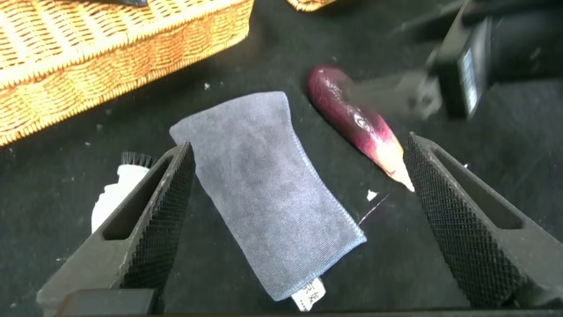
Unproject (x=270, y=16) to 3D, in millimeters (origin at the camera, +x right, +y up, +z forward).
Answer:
(-7, 170, 340)

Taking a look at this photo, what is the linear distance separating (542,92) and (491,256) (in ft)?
1.738

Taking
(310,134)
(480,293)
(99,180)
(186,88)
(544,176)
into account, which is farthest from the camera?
(544,176)

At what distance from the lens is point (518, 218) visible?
78 millimetres

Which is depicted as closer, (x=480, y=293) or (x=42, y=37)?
(x=480, y=293)

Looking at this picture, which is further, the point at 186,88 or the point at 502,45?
the point at 186,88

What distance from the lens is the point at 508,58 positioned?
6.96 inches

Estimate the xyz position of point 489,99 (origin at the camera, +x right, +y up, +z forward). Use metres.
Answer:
(0.305, 0.084, 0.401)

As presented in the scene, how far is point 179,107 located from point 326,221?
0.174 meters

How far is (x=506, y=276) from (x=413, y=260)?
243mm

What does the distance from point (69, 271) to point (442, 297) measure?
32.3 centimetres

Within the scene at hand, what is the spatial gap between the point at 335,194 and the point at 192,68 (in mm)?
193

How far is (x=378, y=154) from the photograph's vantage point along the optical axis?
293 mm

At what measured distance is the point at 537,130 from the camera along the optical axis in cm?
40.7

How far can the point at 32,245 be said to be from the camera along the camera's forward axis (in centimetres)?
20.6

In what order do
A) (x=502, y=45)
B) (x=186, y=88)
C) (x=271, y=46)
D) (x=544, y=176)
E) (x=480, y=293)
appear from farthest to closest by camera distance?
(x=544, y=176) > (x=271, y=46) > (x=186, y=88) > (x=502, y=45) > (x=480, y=293)

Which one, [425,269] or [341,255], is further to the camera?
[425,269]

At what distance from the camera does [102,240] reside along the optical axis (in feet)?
0.236

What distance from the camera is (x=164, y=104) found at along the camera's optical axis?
0.267 m

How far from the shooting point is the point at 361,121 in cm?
28.8

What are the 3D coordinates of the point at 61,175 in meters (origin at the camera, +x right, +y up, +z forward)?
(-0.172, -0.014, 0.225)

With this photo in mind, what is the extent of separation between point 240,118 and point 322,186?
0.102 metres

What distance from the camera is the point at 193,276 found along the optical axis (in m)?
0.227
